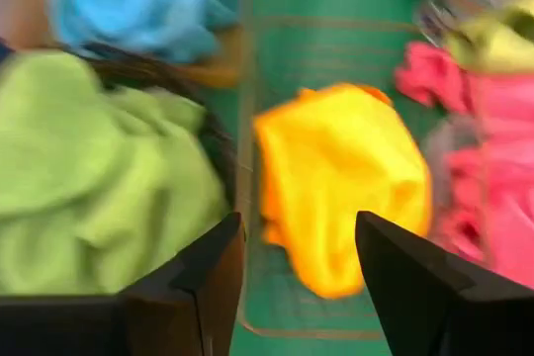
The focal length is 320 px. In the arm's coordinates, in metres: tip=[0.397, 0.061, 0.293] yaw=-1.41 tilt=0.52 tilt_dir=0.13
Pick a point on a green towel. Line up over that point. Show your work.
Green towel: at (87, 189)
Where the gripper would land: (272, 229)
Gap right in the picture ~ -0.141 m
Gap up in the picture ~ 0.028 m
Picture right, in the arm's axes = (cos(yaw), sin(yaw)) = (cos(-1.41), sin(-1.41)) = (0.160, -0.987)
Picture up, in the arm's axes = (-sin(yaw), cos(yaw)) = (0.987, 0.160)
Move = gap right * picture right + gap up * picture up = -0.141 * (0.160, -0.987) + 0.028 * (0.987, 0.160) = (0.005, 0.144) m
Target = tip + move = (0.397, 0.061) + (0.005, 0.144) = (0.402, 0.205) m
Length of the move = sqrt(0.005**2 + 0.144**2) = 0.144 m
Lined up before moving (within 0.02 m)? 0.144 >= 0.02, so no
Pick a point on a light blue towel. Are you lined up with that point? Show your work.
Light blue towel: at (160, 28)
Where the gripper would land: (272, 229)
Gap right in the picture ~ -0.115 m
Gap up in the picture ~ 0.197 m
Picture right, in the arm's axes = (cos(yaw), sin(yaw)) = (cos(-1.41), sin(-1.41)) = (0.160, -0.987)
Picture up, in the arm's axes = (-sin(yaw), cos(yaw)) = (0.987, 0.160)
Move = gap right * picture right + gap up * picture up = -0.115 * (0.160, -0.987) + 0.197 * (0.987, 0.160) = (0.176, 0.145) m
Target = tip + move = (0.397, 0.061) + (0.176, 0.145) = (0.573, 0.206) m
Length of the move = sqrt(0.176**2 + 0.145**2) = 0.228 m
Lined up (within 0.02 m)? 0.228 >= 0.02, so no
